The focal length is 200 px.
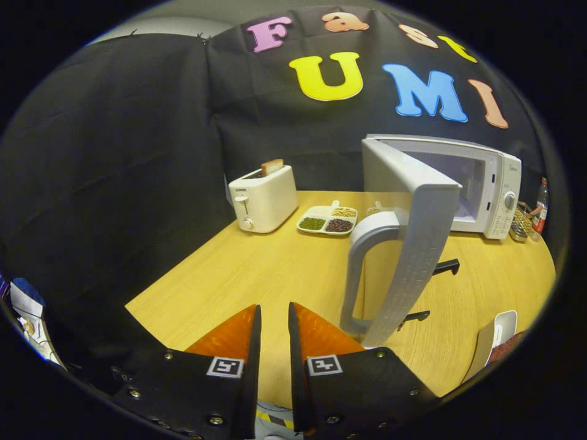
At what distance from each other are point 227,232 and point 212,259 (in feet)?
0.483

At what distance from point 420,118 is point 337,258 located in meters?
0.729

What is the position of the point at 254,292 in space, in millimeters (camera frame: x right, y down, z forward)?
(-71, 154, 344)

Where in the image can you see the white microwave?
[496,183]

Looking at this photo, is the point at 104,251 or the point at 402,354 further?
the point at 104,251

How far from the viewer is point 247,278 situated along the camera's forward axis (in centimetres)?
38.3

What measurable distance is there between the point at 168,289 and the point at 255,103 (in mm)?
878

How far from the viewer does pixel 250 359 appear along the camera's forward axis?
6.9 cm

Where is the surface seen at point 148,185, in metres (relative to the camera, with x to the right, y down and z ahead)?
(-0.534, -0.156, 0.592)

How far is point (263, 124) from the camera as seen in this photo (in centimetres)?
78.9

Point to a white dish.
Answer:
(505, 324)

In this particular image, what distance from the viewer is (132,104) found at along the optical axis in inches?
17.07

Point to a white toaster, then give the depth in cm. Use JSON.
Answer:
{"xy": [263, 198], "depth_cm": 48.8}

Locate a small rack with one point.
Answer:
(523, 220)

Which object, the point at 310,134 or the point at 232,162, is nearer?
the point at 310,134

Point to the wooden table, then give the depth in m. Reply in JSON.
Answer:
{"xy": [245, 275], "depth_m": 0.394}

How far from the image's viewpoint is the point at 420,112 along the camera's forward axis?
22.16 inches

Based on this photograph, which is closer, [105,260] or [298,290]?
[298,290]

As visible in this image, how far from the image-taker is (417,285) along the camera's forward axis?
0.349 ft

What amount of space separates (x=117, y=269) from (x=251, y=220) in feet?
1.836

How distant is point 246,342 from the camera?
8.4 centimetres

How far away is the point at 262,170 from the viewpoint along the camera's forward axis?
1.807 feet
